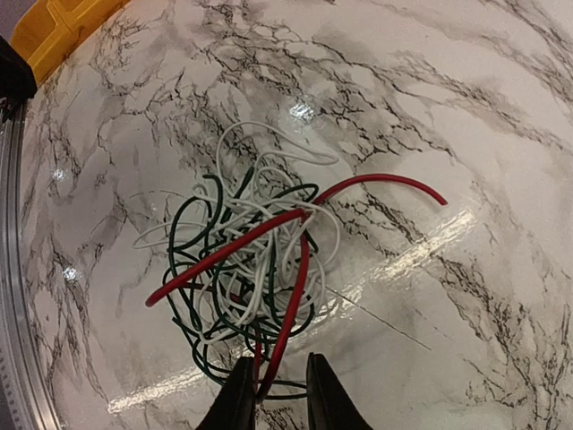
Comparing how far point (487, 150) and point (226, 102) are from the camera, the nearer is point (487, 150).
Looking through the camera, point (103, 169) is about 22.8cm away.
Comparing point (62, 407) and point (469, 150), the smaller distance from the camera belongs to point (469, 150).
Seen from the camera, point (454, 331) lies at a depth of 12.4cm.
Measured from the camera, point (120, 99) is 24.9cm away.
